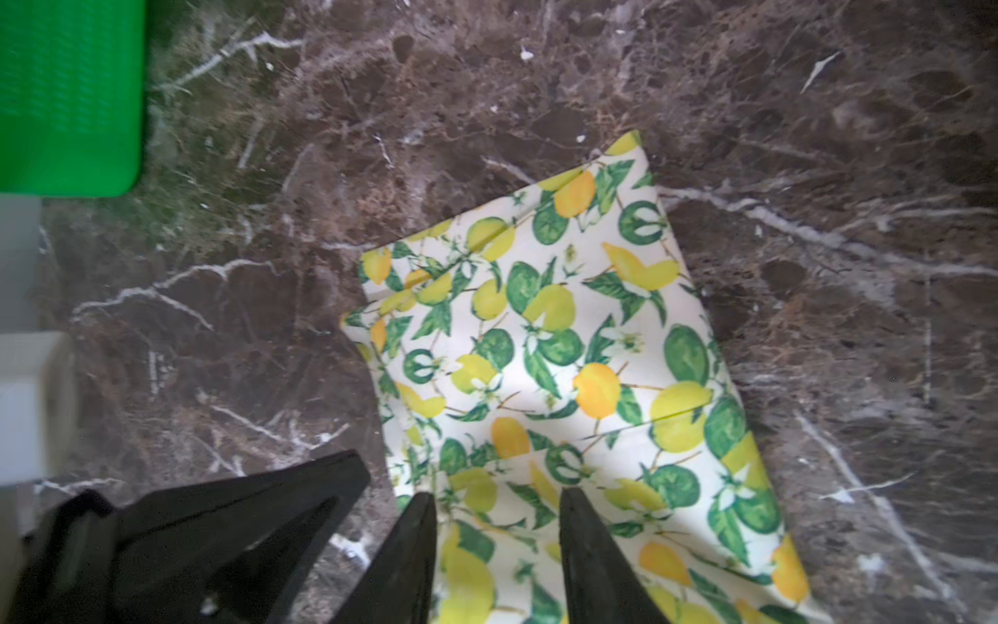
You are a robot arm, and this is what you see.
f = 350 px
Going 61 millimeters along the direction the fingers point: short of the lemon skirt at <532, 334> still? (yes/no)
yes
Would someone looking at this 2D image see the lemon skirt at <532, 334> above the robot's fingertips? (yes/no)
yes
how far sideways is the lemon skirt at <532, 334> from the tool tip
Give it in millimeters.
right: 18
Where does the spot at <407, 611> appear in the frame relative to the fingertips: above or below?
below
